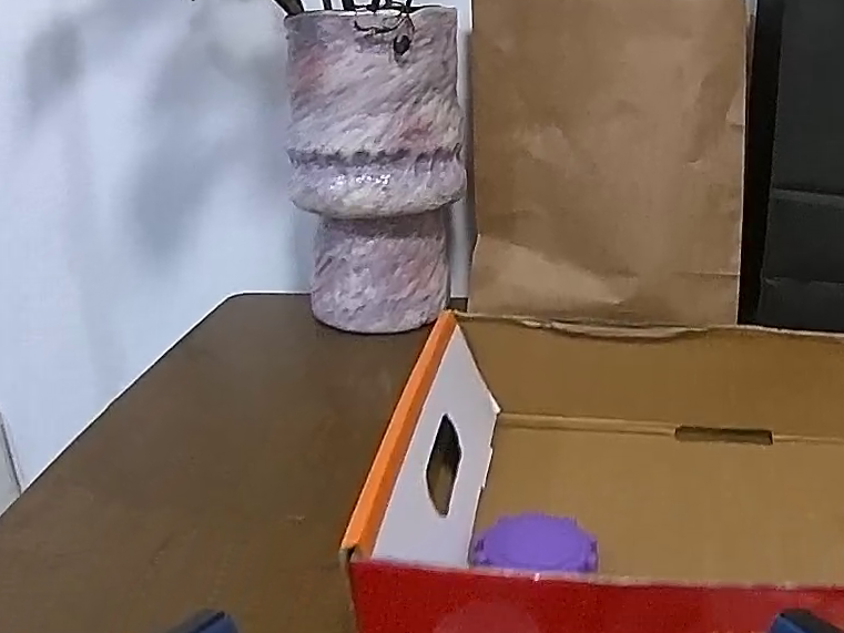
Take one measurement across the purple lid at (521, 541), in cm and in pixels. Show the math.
Real size ≈ 5.3 cm
Edges: (474, 537), (598, 549)
Apparent size = sqrt((598 - 474)^2 + (549 - 537)^2) = 125 px
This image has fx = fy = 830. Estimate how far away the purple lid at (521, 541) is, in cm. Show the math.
Depth = focal length * real size / apparent size = 830 * 5.3 / 125 = 35.2 cm
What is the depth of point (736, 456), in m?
0.46
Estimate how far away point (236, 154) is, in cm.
67.2
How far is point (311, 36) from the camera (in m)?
0.50
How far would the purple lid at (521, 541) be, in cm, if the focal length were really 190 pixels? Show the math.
Depth = focal length * real size / apparent size = 190 * 5.3 / 125 = 8.1 cm
